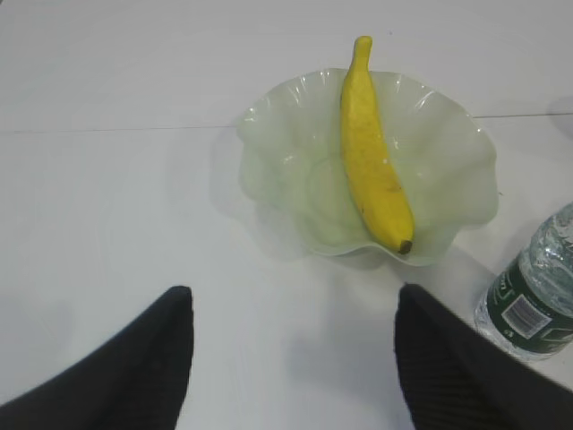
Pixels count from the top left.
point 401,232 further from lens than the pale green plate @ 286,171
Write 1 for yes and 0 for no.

0

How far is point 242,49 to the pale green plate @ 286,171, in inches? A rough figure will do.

8 in

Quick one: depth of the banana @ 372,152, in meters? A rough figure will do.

0.39 m

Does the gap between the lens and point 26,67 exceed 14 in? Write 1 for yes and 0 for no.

1

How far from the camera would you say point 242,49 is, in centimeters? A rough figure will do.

54 cm

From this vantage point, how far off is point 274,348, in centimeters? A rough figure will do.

32 cm

